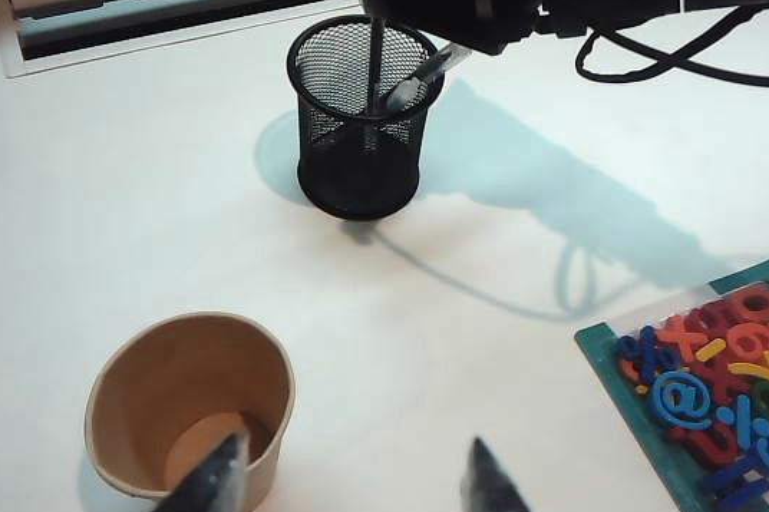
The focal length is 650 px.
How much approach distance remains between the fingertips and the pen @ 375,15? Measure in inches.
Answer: 11.3
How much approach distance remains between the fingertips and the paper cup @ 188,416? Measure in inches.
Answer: 6.5
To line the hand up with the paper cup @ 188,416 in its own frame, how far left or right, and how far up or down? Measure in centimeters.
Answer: 10.4 left; 16.8 down
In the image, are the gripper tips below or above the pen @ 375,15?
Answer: below
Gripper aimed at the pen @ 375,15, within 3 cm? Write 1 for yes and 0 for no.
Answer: 1
